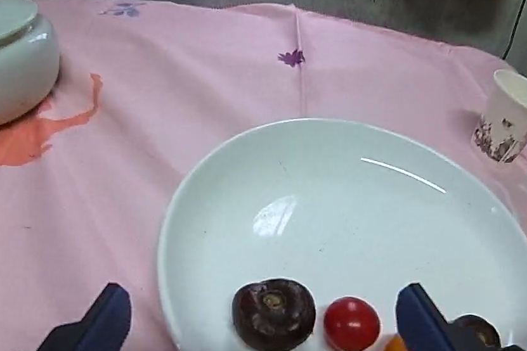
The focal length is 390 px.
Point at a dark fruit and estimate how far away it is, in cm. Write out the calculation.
Location: (274, 312)
Edges: (235, 325), (314, 307)
Size in the image = sqrt((314 - 235)^2 + (325 - 307)^2) = 81 px
Actual size ≈ 4.1 cm
Distance = focal length * actual size / size in the image = 390 * 4.1 / 81 = 19.7 cm
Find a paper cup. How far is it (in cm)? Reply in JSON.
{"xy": [517, 109], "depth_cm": 29.5}
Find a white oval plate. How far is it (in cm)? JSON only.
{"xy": [341, 206], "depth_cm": 27.2}
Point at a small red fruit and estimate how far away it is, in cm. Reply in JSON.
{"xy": [351, 324], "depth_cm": 18.4}
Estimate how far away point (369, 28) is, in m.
0.511
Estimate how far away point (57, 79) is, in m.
0.329
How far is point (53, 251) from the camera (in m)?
0.207
